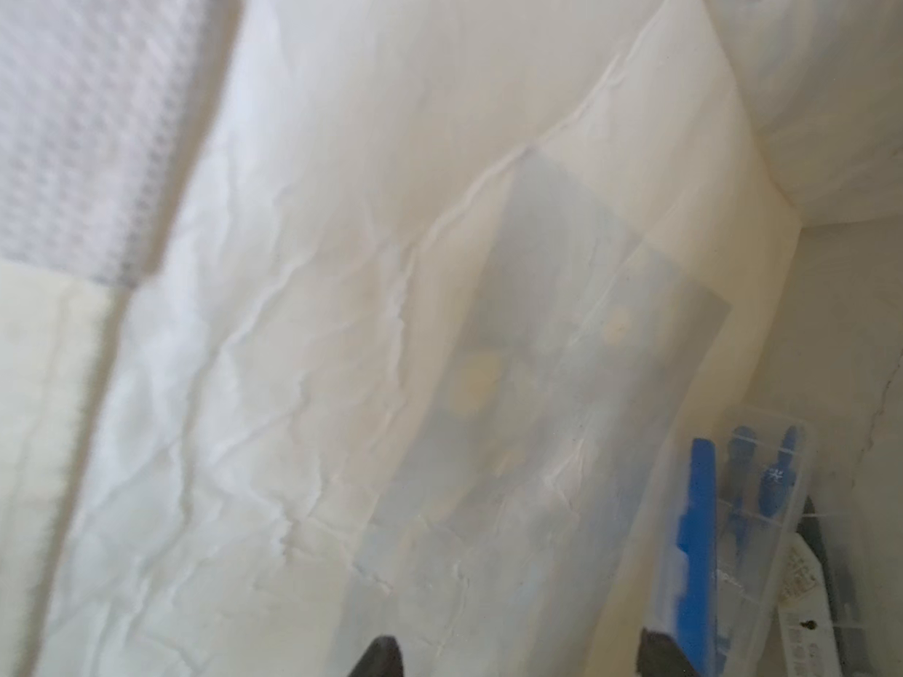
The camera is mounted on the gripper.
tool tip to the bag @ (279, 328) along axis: 1 cm
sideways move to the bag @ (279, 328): 4 cm to the left
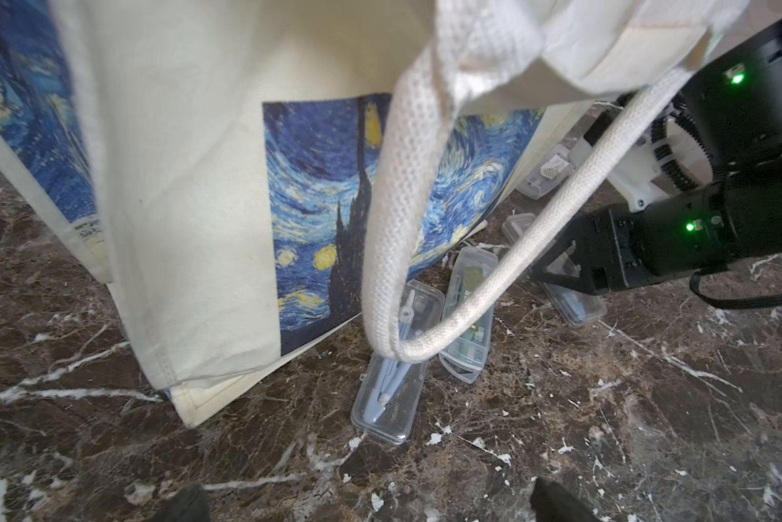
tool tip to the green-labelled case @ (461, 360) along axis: 18 cm
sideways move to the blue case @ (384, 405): 1 cm to the right
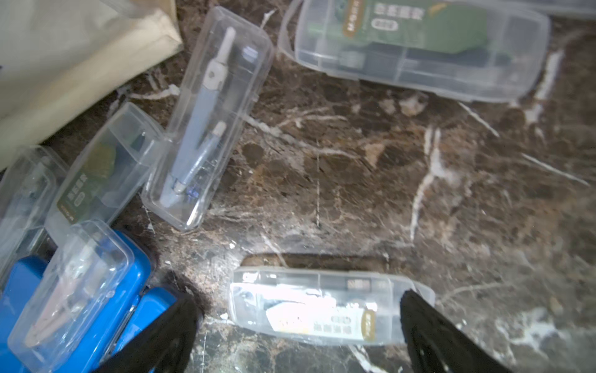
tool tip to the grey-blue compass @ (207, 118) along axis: 8 cm
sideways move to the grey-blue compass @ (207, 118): 6 cm to the left
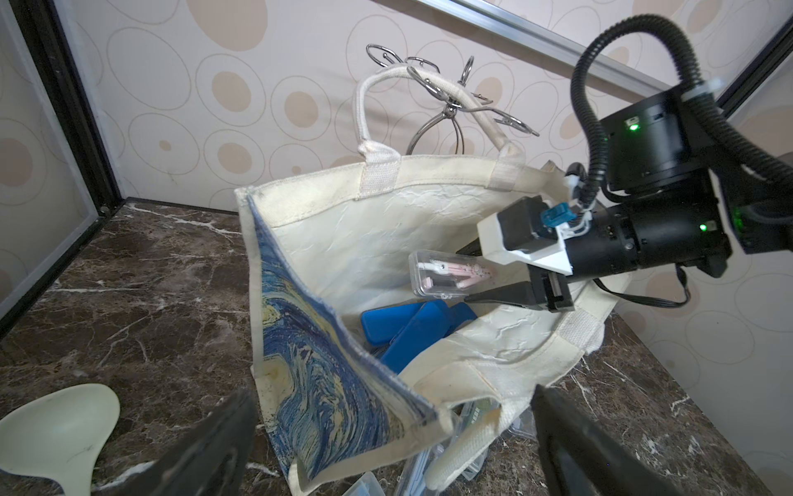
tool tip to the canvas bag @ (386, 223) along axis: 20 cm
